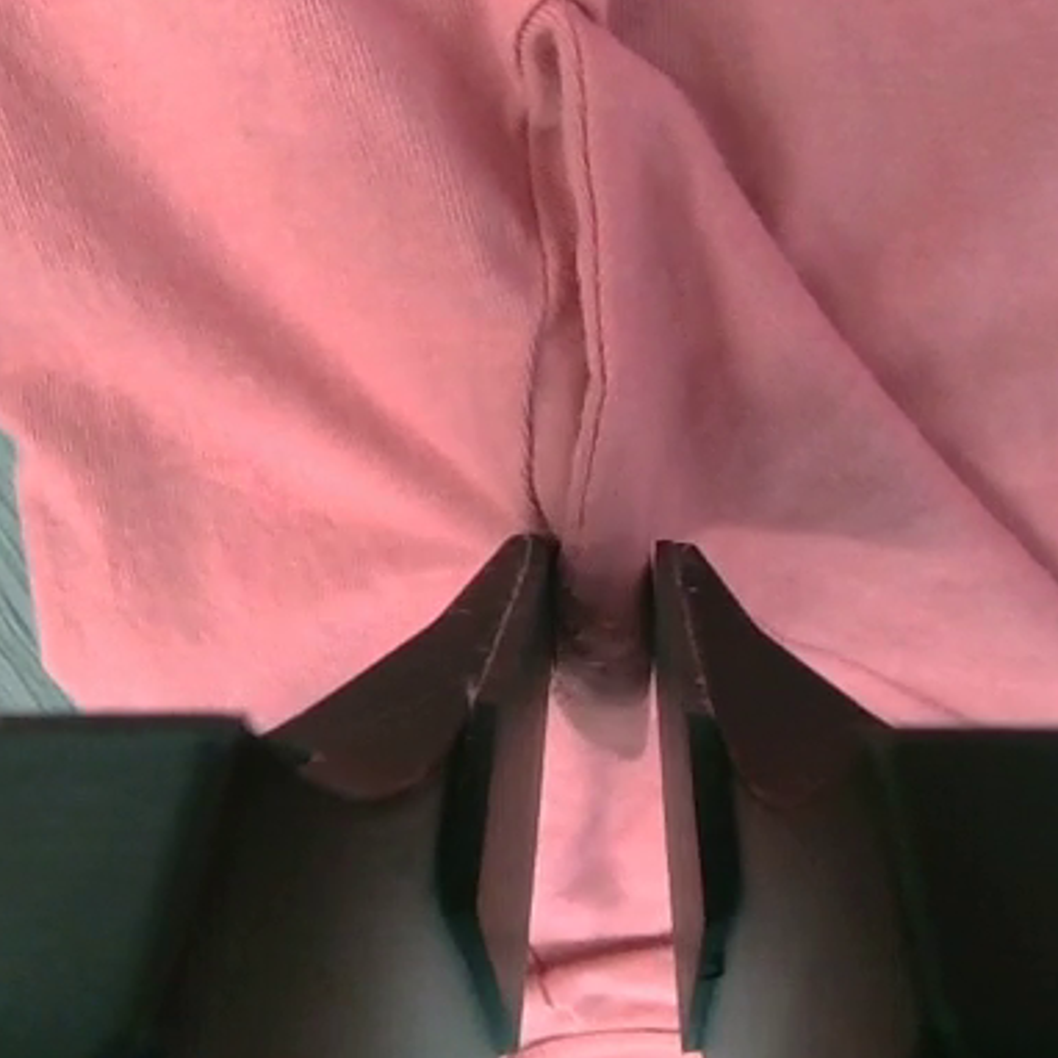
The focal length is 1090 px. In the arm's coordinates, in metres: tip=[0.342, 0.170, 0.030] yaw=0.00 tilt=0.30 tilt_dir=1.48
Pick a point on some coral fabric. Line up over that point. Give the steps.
Coral fabric: at (979, 181)
Spot straight below the gripper: (601, 559)
Gap right in the picture ≈ 0.048 m
Gap up in the picture ≈ 0.049 m
Picture right, in the arm's axes = (cos(yaw), sin(yaw)) = (cos(0.00), sin(0.00)) = (1.000, 0.000)
Picture up, in the arm's axes = (-sin(yaw), cos(yaw)) = (0.000, 1.000)
Move = gap right × picture right + gap up × picture up = 0.048 × (1.000, 0.000) + 0.049 × (0.000, 1.000) = (0.048, 0.049) m
New position = tip + move = (0.342, 0.170) + (0.048, 0.049) = (0.390, 0.219) m
Length of the move = √(0.048² + 0.049²) = 0.069 m
Already lined up (within 0.02 m)? 0.069 ≥ 0.02, so no
